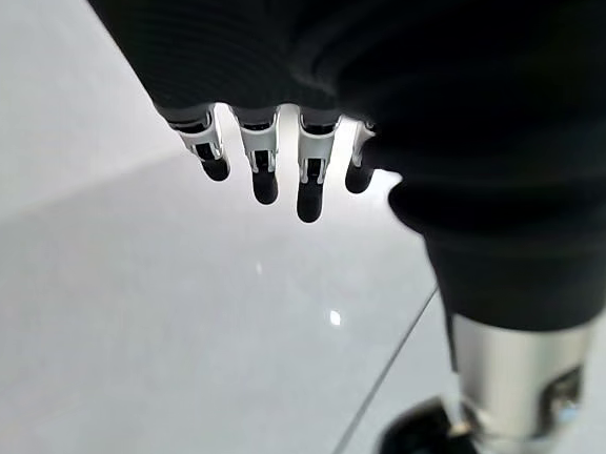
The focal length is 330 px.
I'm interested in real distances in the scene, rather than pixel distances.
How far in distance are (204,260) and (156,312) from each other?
5.07 inches

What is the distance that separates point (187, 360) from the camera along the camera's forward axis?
0.573m

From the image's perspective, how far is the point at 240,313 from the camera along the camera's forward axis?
2.054ft

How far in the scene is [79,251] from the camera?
1.888 ft

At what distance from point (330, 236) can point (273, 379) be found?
32.0 centimetres

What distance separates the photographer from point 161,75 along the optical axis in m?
0.068

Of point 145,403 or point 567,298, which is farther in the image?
point 145,403

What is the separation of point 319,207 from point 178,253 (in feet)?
1.628

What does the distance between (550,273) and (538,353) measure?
3.1 cm

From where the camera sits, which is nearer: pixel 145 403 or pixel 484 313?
pixel 484 313

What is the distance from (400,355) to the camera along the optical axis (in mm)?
701

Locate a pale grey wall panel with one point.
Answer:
(110, 320)

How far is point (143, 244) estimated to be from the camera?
2.027ft

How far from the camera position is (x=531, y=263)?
61mm

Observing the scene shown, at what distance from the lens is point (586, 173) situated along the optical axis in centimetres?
4.9

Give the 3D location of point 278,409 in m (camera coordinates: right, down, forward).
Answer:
(-0.045, 0.338, 0.589)

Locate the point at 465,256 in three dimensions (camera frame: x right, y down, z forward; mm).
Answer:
(32, 6, 66)

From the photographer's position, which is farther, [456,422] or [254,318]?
[254,318]
